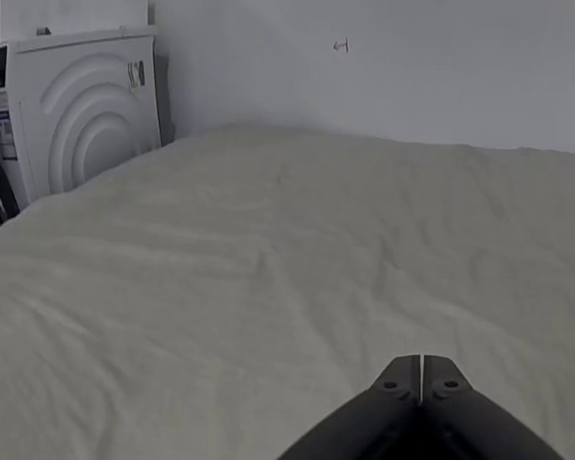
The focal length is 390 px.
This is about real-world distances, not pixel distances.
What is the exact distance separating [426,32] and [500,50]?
0.725 feet

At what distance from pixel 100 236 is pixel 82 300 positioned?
0.159 meters

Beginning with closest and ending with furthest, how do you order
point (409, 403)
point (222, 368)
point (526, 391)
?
1. point (409, 403)
2. point (526, 391)
3. point (222, 368)

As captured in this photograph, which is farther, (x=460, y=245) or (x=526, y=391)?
(x=460, y=245)

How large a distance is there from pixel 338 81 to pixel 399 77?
0.616 ft

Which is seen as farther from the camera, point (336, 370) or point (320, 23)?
point (320, 23)

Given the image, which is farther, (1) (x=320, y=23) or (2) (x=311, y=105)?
(2) (x=311, y=105)

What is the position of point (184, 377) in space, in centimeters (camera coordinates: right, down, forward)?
(-10.1, 13.3, 35.0)

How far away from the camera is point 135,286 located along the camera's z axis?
47.8 cm

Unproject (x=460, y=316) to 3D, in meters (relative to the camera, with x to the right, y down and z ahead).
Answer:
(0.174, 0.094, 0.377)

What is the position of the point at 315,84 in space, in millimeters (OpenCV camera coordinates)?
(72, -438, 1152)

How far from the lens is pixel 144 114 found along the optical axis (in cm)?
117.7

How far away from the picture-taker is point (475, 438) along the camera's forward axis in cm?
6.7

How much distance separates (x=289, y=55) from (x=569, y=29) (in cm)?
84.8

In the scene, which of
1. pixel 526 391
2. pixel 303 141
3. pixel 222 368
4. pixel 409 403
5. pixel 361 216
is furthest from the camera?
pixel 303 141

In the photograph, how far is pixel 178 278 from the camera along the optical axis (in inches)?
19.27

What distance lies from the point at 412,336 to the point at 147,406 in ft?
0.835

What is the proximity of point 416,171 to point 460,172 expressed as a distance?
9.6cm

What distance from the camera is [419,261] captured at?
47.5 centimetres

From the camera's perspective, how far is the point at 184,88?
1320 mm

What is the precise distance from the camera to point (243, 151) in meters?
0.975

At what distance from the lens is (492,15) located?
873mm

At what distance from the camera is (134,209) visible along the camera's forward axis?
0.678m
